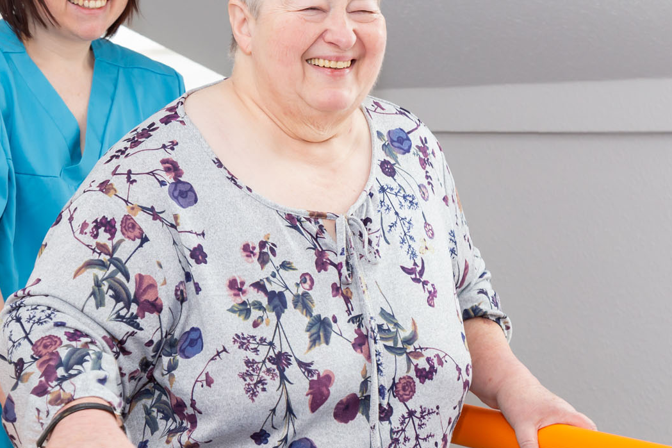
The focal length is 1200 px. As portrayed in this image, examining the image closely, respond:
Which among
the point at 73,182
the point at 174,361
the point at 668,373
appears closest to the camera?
the point at 174,361

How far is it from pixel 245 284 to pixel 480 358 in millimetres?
379

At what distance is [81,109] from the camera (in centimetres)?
159

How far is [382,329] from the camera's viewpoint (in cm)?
120

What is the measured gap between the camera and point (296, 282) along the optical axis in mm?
1170

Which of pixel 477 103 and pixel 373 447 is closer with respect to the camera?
pixel 373 447

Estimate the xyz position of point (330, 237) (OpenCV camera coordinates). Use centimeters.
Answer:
(-1, 1, 120)

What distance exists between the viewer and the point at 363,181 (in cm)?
129

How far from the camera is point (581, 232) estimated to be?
212cm

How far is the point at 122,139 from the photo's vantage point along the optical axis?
4.02 ft

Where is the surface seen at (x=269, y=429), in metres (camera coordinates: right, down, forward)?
(-0.06, 0.19, 1.15)

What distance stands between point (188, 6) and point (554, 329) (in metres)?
0.95

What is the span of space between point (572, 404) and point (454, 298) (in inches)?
36.7

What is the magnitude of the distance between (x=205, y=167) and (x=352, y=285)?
0.61 feet

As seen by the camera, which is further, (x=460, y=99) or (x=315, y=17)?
(x=460, y=99)

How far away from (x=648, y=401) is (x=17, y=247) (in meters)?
1.10

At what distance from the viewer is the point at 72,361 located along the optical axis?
1.04 m

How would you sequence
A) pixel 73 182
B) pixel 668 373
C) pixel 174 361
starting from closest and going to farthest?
pixel 174 361 < pixel 73 182 < pixel 668 373

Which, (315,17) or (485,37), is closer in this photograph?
(315,17)

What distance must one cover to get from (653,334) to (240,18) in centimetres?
109

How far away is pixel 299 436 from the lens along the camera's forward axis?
3.81ft

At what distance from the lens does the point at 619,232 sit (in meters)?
2.06

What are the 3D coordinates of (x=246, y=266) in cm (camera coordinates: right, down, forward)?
(-9, 4, 116)
